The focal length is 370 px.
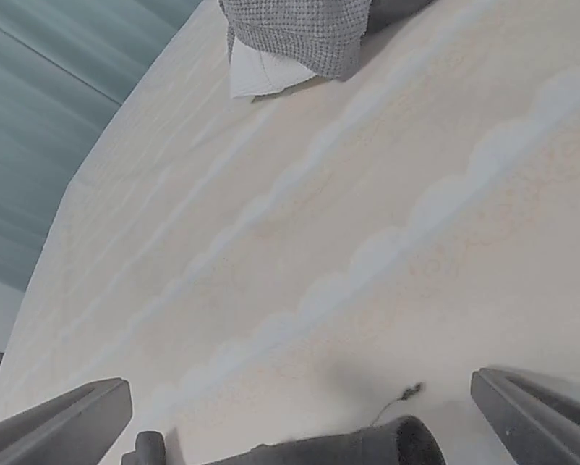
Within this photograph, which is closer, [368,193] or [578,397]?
[578,397]

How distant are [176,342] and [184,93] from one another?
1.246ft

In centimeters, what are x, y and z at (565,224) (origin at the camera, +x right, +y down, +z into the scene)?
(7.7, -0.1, 9.0)

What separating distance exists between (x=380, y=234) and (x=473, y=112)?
0.193 feet

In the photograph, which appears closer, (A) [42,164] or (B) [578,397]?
(B) [578,397]

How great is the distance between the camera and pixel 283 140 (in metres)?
0.222

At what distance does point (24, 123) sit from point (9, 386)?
1.312 m

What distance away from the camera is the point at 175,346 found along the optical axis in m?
0.213

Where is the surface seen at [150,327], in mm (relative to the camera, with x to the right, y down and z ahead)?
(-95, 66, 248)

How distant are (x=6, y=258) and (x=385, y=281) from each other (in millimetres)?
2601

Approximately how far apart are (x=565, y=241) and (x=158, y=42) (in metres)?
1.557

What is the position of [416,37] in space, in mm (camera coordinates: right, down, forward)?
(66, -99, 171)

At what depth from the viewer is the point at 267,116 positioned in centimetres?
25.3

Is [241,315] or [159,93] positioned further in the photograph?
[159,93]

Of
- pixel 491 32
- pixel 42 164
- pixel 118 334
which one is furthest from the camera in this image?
pixel 42 164

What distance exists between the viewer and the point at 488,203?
0.112m

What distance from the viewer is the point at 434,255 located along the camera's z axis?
0.119 m

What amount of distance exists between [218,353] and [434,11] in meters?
0.207

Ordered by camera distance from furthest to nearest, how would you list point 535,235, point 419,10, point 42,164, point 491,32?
point 42,164, point 419,10, point 491,32, point 535,235

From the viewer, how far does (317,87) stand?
220 mm

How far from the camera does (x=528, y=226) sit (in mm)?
99

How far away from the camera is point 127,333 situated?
0.901 feet

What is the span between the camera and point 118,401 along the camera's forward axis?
0.088 meters
